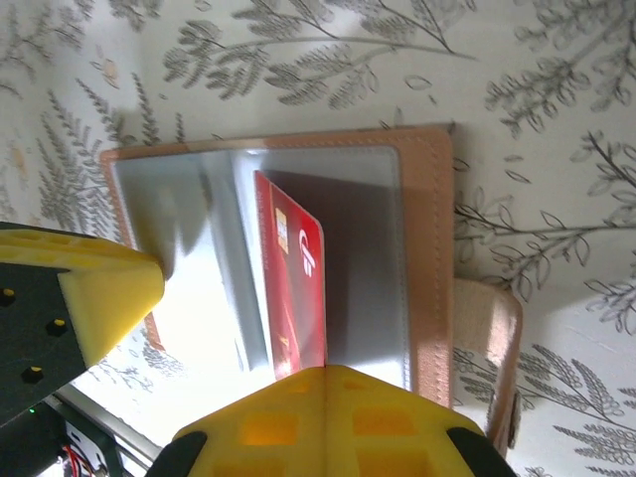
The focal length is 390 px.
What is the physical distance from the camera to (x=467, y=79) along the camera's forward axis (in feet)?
0.304

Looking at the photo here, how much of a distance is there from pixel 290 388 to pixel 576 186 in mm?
78

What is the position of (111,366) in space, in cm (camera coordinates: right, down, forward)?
(-14.6, 8.9, 26.8)

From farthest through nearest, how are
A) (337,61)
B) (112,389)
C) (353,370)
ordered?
(112,389), (337,61), (353,370)

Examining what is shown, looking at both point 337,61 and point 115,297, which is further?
point 115,297

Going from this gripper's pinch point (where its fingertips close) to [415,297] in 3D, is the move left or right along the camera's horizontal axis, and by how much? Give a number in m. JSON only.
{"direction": "right", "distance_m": 0.026}

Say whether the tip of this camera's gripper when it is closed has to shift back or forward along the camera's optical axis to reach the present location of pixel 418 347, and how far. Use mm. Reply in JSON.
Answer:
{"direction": "forward", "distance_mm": 23}

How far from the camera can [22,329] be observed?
12.3 centimetres

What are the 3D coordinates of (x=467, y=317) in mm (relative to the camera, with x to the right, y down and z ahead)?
(41, 22, 109)

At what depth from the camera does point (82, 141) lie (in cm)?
19.2

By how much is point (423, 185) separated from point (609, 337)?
0.193 ft

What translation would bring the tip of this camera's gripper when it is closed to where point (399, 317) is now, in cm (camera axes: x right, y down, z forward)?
(2.3, -1.2, 2.3)

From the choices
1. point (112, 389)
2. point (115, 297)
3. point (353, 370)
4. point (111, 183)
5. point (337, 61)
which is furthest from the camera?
point (112, 389)

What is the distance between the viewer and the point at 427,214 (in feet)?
0.338

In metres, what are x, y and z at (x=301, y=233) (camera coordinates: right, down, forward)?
(-0.005, -0.001, 0.102)

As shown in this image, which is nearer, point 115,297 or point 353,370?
point 353,370

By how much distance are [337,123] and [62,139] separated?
0.167 metres

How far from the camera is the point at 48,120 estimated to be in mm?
203

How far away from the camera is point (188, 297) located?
175 millimetres

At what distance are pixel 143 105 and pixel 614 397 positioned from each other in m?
0.186

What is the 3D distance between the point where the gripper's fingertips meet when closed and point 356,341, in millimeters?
35

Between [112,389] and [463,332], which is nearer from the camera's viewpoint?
[463,332]

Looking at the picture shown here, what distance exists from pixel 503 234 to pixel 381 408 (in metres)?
0.057

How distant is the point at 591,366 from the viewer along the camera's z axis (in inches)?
3.90

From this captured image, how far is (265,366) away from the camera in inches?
6.53

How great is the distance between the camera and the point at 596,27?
0.077 metres

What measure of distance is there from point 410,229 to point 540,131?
0.038 metres
